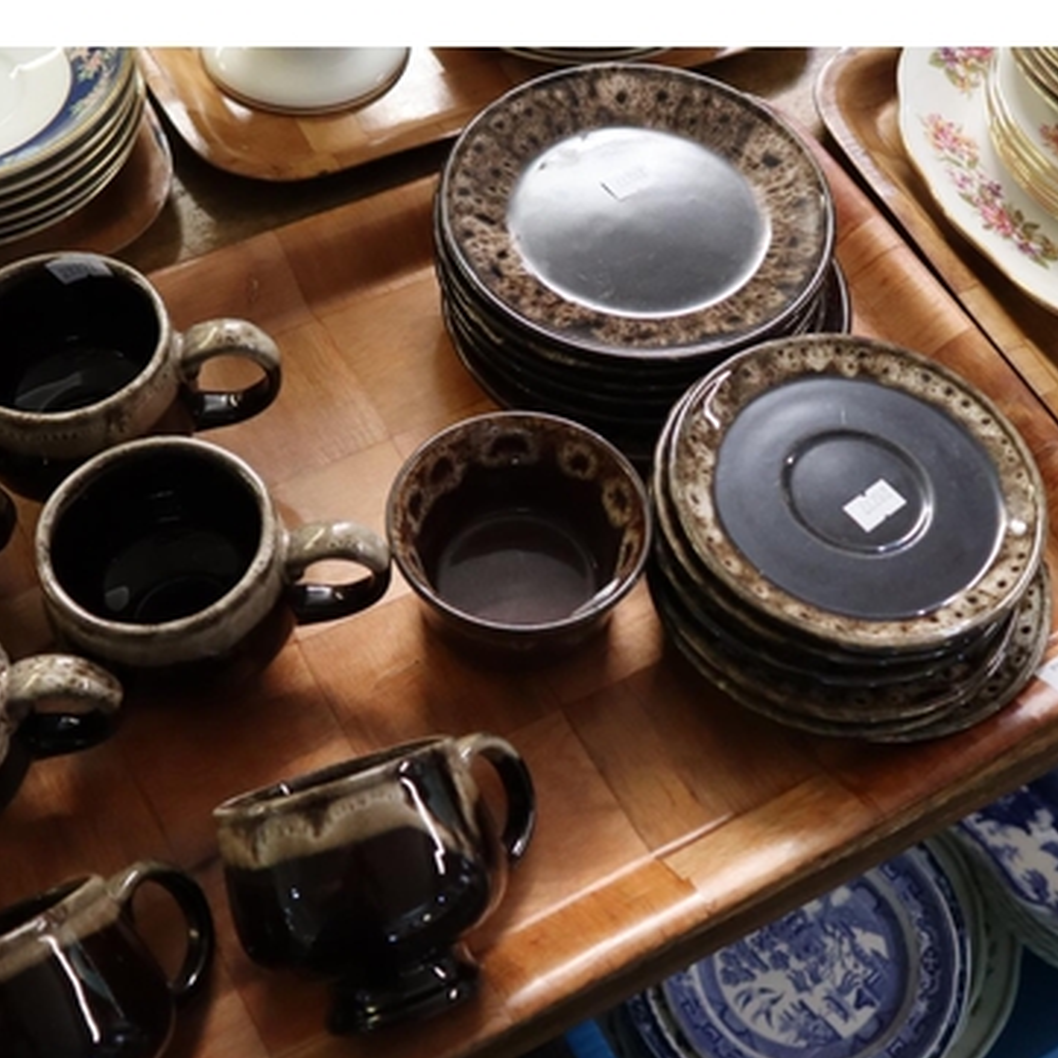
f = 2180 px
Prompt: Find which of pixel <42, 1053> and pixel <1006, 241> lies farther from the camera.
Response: pixel <1006, 241>

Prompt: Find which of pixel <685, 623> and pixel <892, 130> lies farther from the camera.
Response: pixel <892, 130>

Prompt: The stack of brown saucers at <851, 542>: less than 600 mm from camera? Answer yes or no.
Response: no

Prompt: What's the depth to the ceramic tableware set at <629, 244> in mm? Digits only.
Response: 918

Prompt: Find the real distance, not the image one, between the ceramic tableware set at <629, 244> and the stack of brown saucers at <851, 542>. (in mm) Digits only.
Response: 169

